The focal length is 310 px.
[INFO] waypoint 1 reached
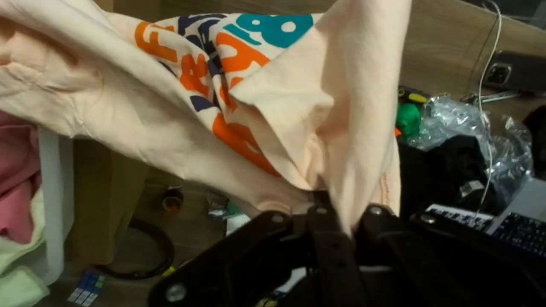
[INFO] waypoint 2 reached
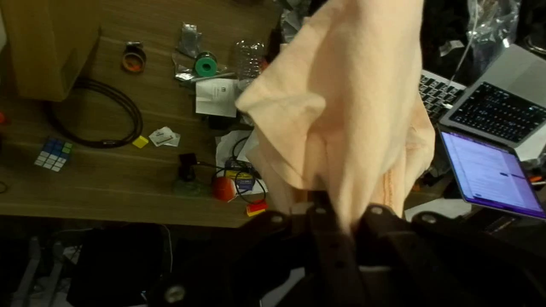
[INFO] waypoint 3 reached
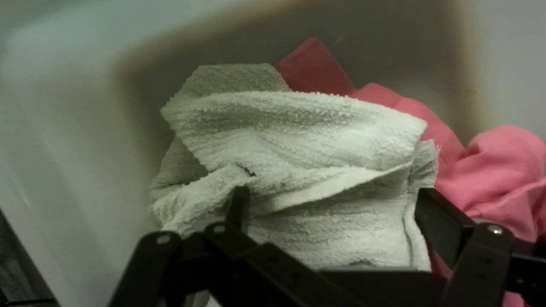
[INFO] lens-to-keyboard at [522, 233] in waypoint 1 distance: 76.4 cm
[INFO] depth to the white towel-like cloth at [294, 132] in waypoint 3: 16.7 cm
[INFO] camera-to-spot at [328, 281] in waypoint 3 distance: 7.9 cm
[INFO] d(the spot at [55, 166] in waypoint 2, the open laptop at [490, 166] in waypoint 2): 111.8 cm
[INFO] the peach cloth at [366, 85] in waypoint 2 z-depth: 12.1 cm
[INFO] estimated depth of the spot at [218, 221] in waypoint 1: 81.1 cm
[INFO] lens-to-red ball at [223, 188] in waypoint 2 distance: 97.9 cm
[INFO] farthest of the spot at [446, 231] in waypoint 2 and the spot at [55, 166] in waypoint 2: the spot at [55, 166] in waypoint 2
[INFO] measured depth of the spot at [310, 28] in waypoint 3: 19.4 cm
